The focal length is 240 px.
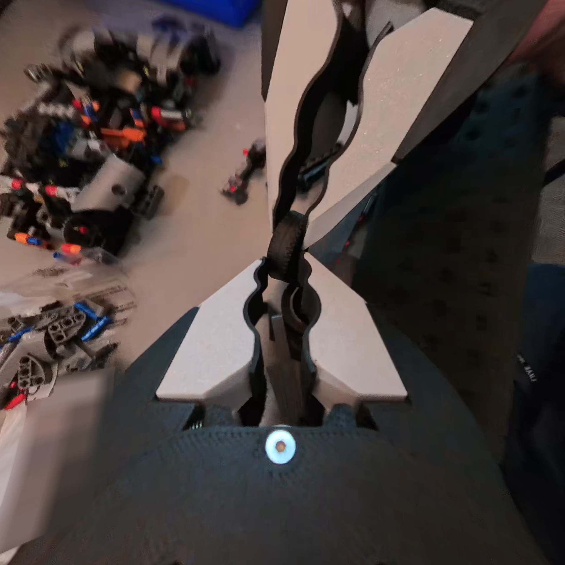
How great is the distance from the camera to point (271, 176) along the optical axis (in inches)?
4.84

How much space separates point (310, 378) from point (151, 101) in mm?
252

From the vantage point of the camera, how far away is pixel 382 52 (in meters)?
0.083

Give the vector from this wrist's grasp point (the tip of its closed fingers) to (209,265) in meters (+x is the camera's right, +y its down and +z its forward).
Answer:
(-0.058, 0.002, 0.036)

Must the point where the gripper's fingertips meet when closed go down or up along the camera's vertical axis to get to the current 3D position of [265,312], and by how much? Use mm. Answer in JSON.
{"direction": "down", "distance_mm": 38}

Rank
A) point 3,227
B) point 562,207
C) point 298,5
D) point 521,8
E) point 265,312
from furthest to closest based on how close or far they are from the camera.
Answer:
point 562,207, point 3,227, point 265,312, point 298,5, point 521,8

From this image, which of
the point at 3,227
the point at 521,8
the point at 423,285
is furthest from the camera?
the point at 3,227

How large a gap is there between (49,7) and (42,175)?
0.312 meters

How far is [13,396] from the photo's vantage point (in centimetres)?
17.6

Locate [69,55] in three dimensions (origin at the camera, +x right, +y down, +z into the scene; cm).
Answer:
(-17.7, -18.8, 19.7)

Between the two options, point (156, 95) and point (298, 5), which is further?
point (156, 95)

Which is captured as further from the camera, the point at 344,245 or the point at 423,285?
the point at 344,245

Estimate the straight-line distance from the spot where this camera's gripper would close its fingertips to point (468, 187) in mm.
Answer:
131

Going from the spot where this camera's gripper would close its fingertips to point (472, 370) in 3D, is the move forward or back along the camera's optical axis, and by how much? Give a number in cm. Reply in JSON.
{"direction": "back", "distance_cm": 1.9}

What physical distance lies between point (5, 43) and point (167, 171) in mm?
301

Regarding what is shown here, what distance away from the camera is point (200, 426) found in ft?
0.205

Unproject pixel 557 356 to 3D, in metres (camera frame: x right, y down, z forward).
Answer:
(0.248, 0.067, 0.214)

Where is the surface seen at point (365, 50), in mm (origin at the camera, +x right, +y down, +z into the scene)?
(37, -105, 107)

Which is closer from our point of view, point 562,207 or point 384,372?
point 384,372

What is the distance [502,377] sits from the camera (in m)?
0.131

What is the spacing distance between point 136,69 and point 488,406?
0.342 meters

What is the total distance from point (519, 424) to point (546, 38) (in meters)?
0.272

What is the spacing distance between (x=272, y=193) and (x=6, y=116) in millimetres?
340

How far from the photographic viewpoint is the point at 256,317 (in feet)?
0.357

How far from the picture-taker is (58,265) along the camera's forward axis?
0.183m

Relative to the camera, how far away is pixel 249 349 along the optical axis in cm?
7.5

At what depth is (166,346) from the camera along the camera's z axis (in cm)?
7.6
